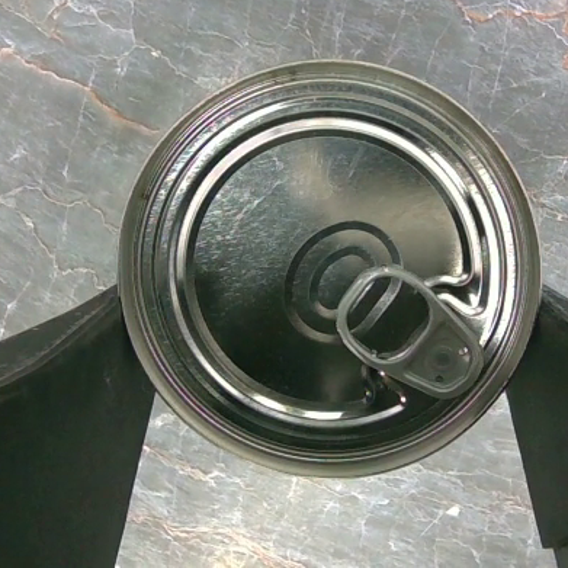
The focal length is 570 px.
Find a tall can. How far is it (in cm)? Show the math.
Position in the image: (330, 285)
Edges: (119, 268), (539, 268)
Apparent size = 539 − 119 = 420 px
Real size ≈ 8.5 cm
Depth = focal length × real size / apparent size = 570 × 8.5 / 420 = 11.5 cm
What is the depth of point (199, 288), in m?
0.116
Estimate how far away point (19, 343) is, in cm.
9.4
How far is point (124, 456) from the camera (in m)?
0.113
